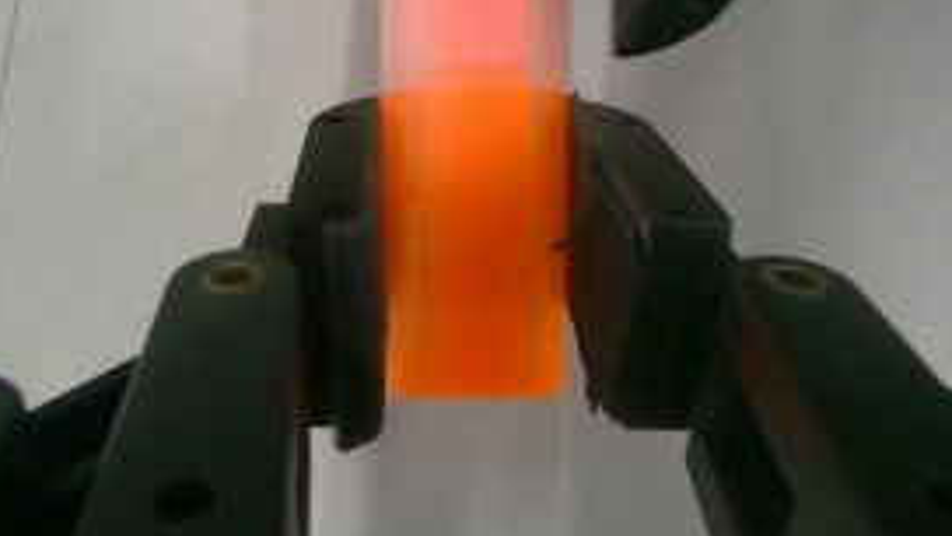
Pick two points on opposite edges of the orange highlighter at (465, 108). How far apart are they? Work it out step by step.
True size ≈ 2.1 cm
Edges: (383, 108), (565, 108)
Apparent size = 565 - 383 = 182 px
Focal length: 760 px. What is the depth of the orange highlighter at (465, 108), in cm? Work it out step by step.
Distance = focal length × true size / apparent size = 760 × 2.1 / 182 = 8.8 cm
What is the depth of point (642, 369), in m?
0.082
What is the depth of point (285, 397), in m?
0.062
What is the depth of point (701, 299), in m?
0.078
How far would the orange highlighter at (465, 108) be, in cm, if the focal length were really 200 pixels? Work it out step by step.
Distance = focal length × true size / apparent size = 200 × 2.1 / 182 = 2.3 cm
